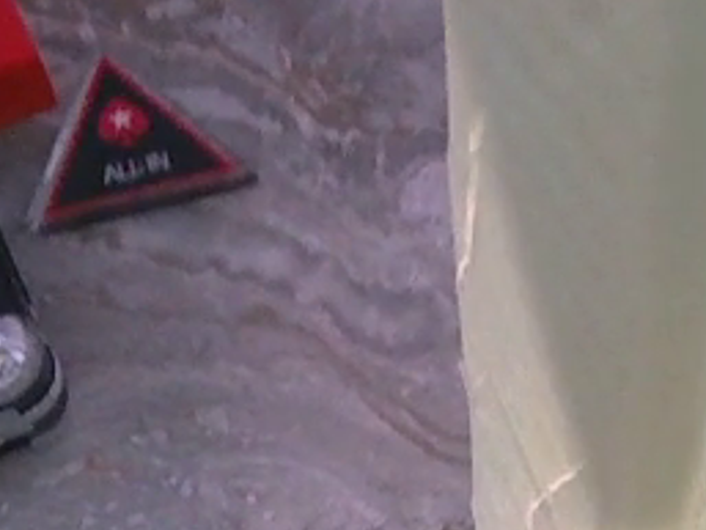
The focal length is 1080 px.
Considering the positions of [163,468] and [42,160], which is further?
[42,160]

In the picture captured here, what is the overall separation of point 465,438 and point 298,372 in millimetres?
54

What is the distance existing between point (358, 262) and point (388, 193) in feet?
0.09

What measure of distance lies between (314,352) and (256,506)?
1.91 inches

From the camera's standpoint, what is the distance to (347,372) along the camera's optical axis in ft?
1.07

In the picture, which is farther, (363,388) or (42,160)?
(42,160)

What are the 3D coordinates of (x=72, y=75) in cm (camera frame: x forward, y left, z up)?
(36.3, 8.9, 6.1)

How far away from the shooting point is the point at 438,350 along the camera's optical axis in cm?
33.1

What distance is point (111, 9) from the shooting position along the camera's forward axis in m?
0.37

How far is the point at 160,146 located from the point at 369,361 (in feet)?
0.31

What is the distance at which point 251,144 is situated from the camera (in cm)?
35.6

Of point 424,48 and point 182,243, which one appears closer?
point 182,243

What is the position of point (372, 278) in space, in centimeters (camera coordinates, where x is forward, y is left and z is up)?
(33.9, -0.7, -0.4)

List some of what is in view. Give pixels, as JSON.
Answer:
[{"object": "paper box", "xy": [635, 339]}]

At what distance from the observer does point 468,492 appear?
0.31 m

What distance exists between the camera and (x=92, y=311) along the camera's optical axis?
332 mm

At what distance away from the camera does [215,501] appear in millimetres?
311

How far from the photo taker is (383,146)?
35.7 centimetres
